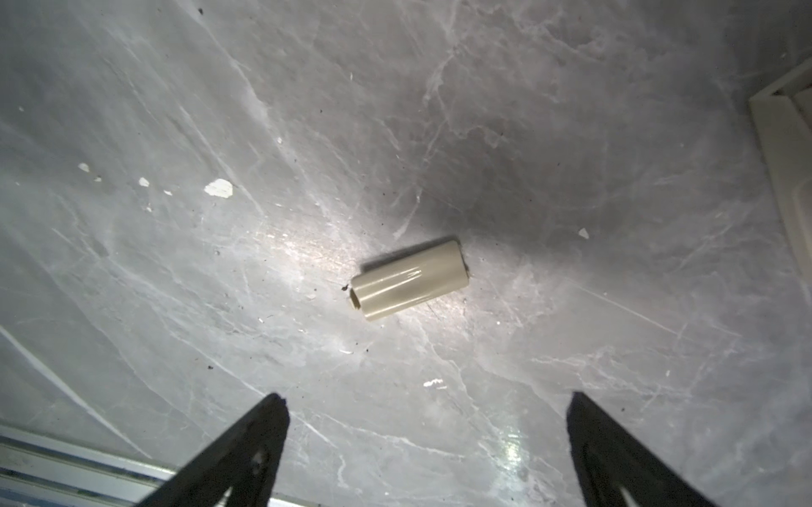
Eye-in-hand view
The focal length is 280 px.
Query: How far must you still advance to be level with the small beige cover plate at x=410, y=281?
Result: Around 2.5 inches.
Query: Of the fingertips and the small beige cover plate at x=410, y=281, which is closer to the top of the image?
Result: The small beige cover plate at x=410, y=281.
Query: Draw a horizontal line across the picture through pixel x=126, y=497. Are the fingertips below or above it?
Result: Above.
